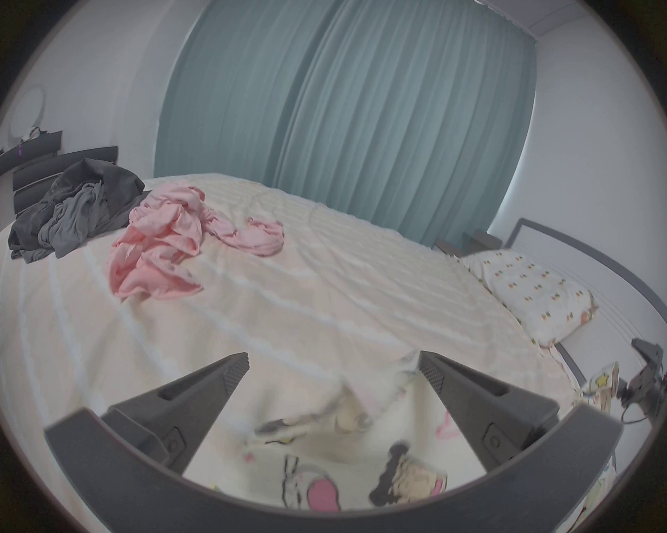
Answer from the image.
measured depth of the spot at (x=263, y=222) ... 41 cm
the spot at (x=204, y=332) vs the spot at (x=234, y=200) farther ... the spot at (x=234, y=200)
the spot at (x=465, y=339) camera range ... 29 cm
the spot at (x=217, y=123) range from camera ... 109 cm
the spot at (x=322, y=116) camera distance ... 100 cm
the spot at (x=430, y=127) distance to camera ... 92 cm
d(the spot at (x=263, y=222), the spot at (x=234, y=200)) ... 26 cm
